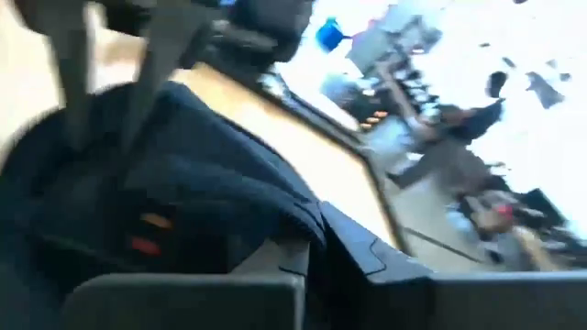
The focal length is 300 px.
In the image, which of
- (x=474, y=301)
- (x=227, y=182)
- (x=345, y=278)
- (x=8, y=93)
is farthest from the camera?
(x=8, y=93)

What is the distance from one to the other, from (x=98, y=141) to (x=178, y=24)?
2.82 inches

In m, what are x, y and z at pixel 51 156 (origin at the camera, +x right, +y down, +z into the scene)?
(-0.114, -0.005, 0.138)

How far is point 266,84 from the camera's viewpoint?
24.36 inches

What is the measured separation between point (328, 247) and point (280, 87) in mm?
615

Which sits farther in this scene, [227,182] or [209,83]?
[209,83]

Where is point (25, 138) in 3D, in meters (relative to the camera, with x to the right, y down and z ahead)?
(-0.122, -0.012, 0.134)

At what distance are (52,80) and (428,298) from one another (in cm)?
38.3

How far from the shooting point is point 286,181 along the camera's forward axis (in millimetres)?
100

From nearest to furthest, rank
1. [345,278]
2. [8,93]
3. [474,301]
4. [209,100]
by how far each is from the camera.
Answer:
[474,301]
[345,278]
[8,93]
[209,100]

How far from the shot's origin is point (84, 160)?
137 millimetres

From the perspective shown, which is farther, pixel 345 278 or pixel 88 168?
pixel 88 168

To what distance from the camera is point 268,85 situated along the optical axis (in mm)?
620

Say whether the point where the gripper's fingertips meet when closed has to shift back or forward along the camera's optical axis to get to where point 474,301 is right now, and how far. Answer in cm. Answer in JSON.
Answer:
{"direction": "back", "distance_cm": 7.3}

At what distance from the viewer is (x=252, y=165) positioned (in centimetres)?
10.4

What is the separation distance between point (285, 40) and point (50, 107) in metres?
0.322

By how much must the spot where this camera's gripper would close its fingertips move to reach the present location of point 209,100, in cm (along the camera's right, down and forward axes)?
(-14.3, -12.2, 35.6)

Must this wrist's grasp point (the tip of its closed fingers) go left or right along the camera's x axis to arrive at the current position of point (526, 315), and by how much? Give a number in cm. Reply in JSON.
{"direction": "right", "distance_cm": 1.9}

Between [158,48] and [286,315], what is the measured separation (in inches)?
6.20

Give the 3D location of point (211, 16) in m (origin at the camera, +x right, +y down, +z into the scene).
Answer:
(-0.045, -0.083, 0.162)

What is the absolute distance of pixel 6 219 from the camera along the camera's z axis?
0.134 m

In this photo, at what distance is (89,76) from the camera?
14.3 cm

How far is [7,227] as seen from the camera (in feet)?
0.440

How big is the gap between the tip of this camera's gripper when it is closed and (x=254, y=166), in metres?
0.031

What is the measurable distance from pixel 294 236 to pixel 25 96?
0.322m

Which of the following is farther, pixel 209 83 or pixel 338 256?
pixel 209 83

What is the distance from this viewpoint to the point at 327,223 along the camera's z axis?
86 millimetres
